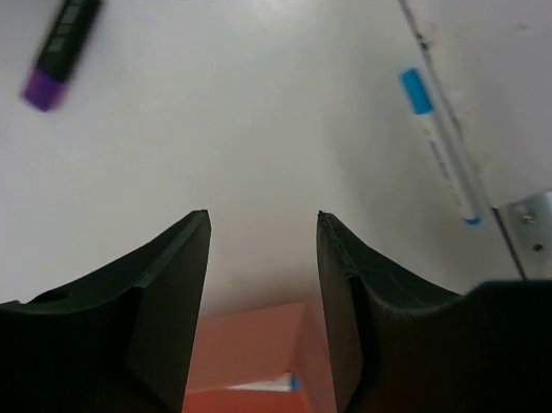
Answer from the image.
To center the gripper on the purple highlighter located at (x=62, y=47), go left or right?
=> Left
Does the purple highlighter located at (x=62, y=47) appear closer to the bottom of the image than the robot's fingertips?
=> No
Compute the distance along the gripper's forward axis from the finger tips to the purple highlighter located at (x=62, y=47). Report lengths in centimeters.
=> 18.0 centimeters
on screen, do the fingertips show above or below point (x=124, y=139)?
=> Below
